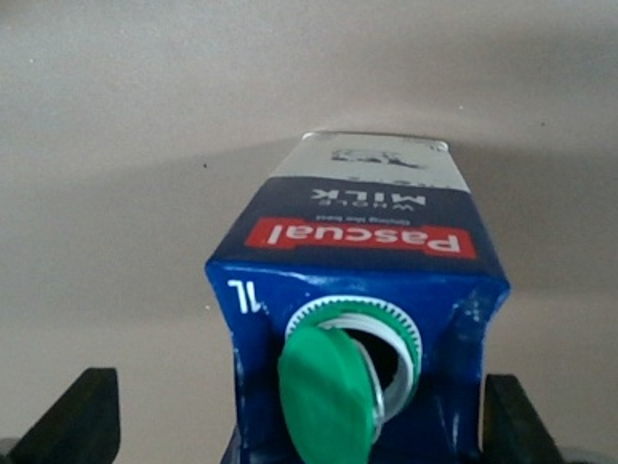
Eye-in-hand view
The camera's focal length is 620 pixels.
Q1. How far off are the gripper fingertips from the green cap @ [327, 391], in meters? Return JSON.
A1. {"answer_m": 0.039}

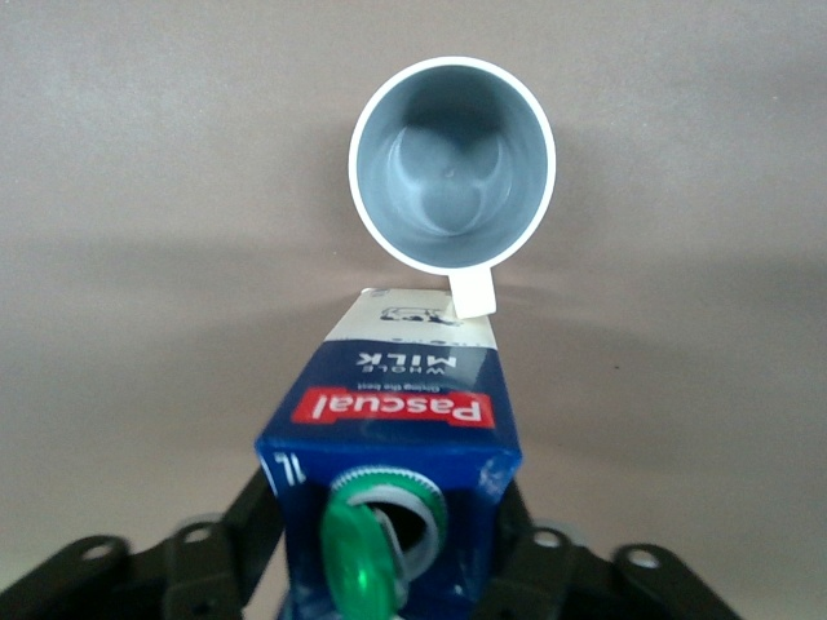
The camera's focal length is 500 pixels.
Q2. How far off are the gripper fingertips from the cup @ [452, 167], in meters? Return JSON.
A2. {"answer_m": 0.188}

